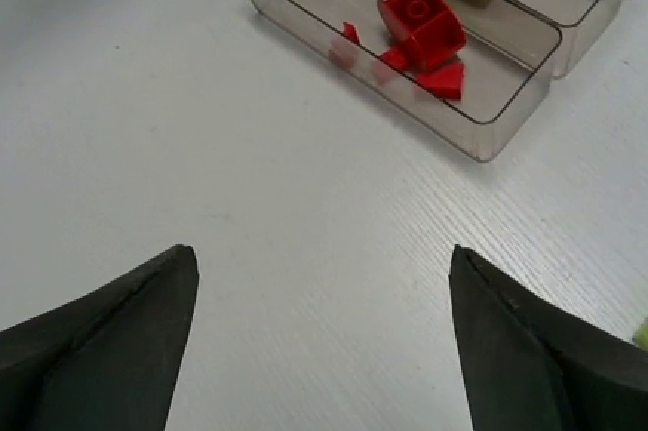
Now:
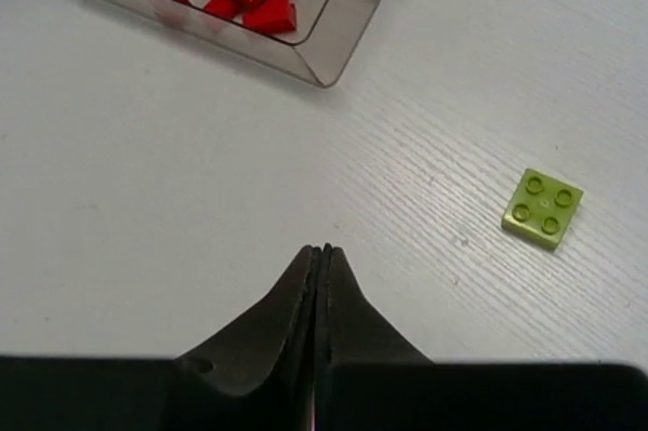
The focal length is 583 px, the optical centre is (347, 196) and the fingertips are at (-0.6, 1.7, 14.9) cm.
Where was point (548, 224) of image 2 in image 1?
out of view
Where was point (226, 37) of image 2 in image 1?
[391, 90]
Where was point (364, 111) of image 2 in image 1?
[513, 194]
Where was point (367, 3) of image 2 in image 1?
[538, 94]
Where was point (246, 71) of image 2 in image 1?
[404, 127]
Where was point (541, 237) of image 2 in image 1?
out of view
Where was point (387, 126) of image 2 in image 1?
[535, 214]
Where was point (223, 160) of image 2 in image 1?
[365, 205]
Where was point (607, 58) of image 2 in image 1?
out of view
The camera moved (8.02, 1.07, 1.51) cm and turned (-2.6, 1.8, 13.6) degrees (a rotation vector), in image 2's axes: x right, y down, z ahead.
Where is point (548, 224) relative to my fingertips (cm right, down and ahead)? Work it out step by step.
Same point in image 1: out of view, so can't triangulate
Depth: about 29.9 cm
Right of the camera = (x - centre x) * depth / focal length = (548 - 347) * 29.9 / 583 = 10.3 cm
Down from the camera = (y - centre y) * depth / focal length = (224 - 196) * 29.9 / 583 = 1.4 cm
From the fingertips = (right, down, depth) - fingertips = (10.3, 1.4, 29.9) - (-0.6, 1.7, 14.9) = (10.9, -0.3, 15.0) cm
Between the fingers? no
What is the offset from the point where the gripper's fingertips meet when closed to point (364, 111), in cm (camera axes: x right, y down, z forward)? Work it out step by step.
Same point in image 1: (513, 194)
Lens distortion: small
Corrected for the turn = (513, 194) rotated by (2.6, -1.8, -13.6) degrees = (486, 131)
Parallax in x = 486 - 364 = 122 px
Pixels from centre = 486 - 347 = 139 px
Depth = (focal length * move right - pixels from centre * move ahead) / parallax = (583 * 8.02 - 139 * 1.51) / 122 = (4675.66 - 209.89) / 122 = 4465.77 / 122 = 36.6 cm
Right of the camera = (x - centre x) * depth / focal length = (364 - 347) * 36.6 / 583 = 1.1 cm
Down from the camera = (y - centre y) * depth / focal length = (111 - 196) * 36.6 / 583 = -5.3 cm
From the fingertips = (right, down, depth) - fingertips = (1.1, -5.3, 36.6) - (-0.6, 1.7, 14.9) = (1.7, -7.0, 21.7) cm
Between the fingers? no
